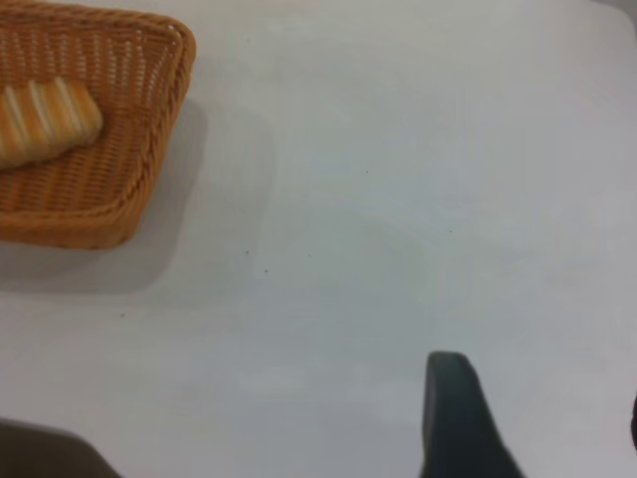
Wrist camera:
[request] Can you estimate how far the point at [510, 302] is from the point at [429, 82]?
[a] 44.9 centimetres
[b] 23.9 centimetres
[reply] b
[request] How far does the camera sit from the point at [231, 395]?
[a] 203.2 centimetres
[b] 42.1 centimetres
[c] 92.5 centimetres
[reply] b
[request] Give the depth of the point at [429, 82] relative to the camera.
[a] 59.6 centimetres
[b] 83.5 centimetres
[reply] a
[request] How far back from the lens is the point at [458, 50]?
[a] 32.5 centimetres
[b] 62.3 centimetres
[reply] b
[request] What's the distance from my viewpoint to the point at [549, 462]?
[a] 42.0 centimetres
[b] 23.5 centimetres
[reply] a
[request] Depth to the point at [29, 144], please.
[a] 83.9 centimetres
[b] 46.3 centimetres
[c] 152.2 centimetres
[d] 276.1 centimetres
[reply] b
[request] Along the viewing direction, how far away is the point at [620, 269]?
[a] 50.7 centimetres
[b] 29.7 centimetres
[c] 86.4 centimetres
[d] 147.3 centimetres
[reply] a
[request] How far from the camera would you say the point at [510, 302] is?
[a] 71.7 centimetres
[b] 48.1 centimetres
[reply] b
